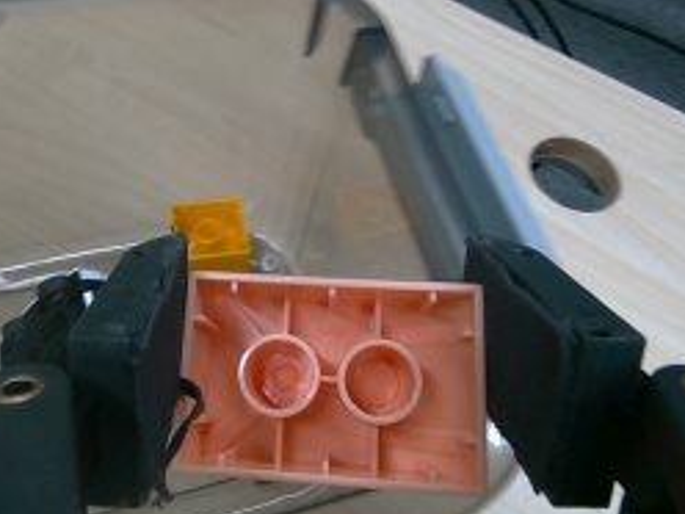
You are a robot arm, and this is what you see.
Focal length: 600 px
How far away does the small orange brick at (211, 233) sit from the point where this was shot? A rough figure will do.

~10 inches

Estimate depth: the salmon-pink building brick at (335, 382). A rough figure will do.

~4 inches

What's the range from the camera to the spot at (567, 15)? A rough figure will do.

~56 inches

what is distance of the spot at (280, 186) to the camera
A rough figure will do.

~10 inches

Say the depth of the spot at (203, 186). A rough figure will do.

~10 inches

Quick one: the spot at (542, 4) or the spot at (62, 258), which is farther out from the camera?

the spot at (542, 4)

The spot at (639, 9) is how far from the camera? A rough figure will do.

~58 inches

what depth is the spot at (534, 263) at
A rough figure will do.

~4 inches

